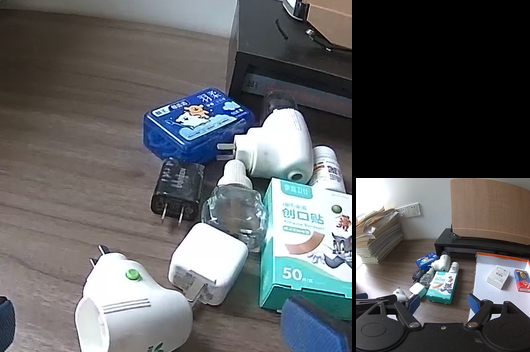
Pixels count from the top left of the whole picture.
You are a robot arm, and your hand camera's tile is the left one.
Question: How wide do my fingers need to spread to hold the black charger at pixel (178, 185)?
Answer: About 3.5 cm.

